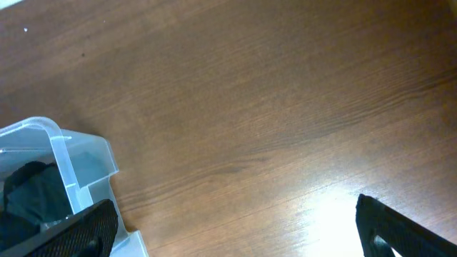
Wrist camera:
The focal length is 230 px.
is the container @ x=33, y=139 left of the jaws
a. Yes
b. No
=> a
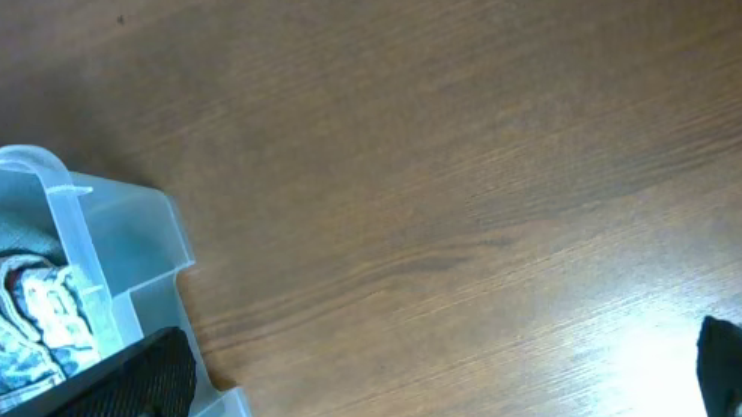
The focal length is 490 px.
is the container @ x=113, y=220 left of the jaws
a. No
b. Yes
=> b
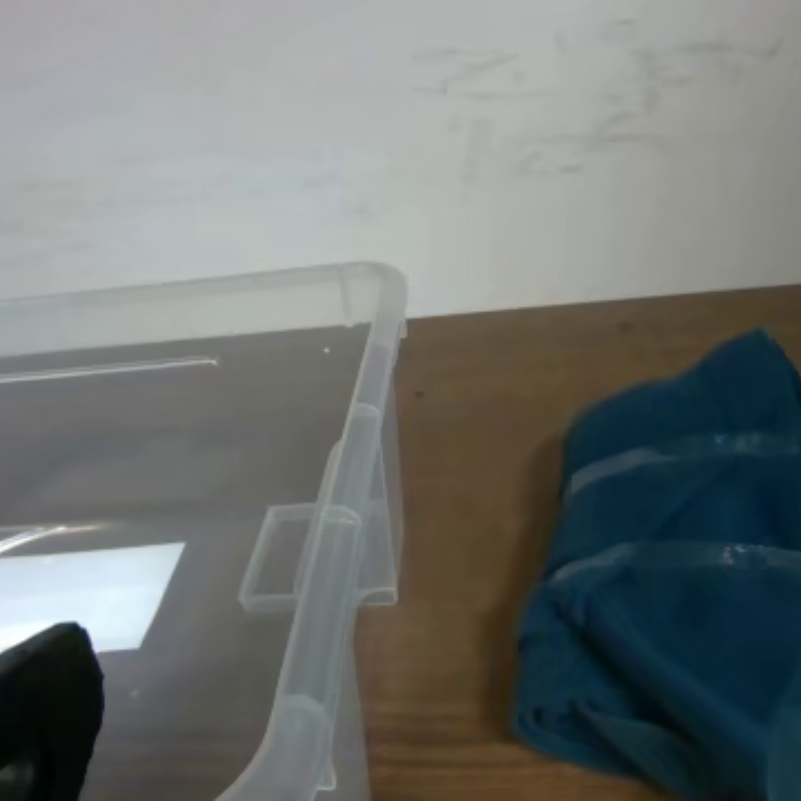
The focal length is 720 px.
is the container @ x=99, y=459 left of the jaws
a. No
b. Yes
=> b
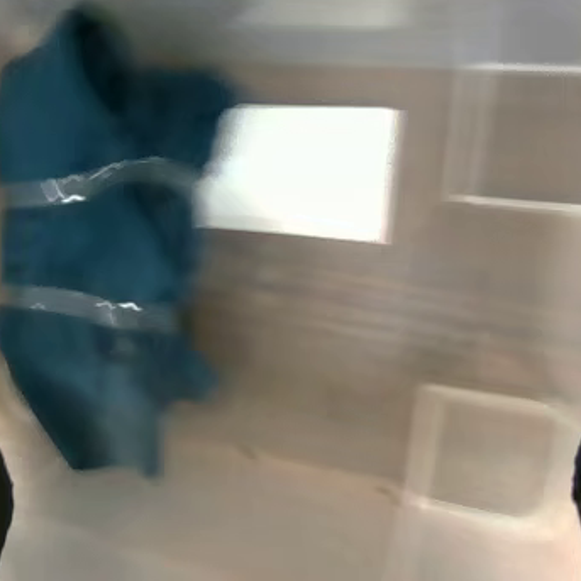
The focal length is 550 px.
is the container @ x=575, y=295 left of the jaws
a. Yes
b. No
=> b
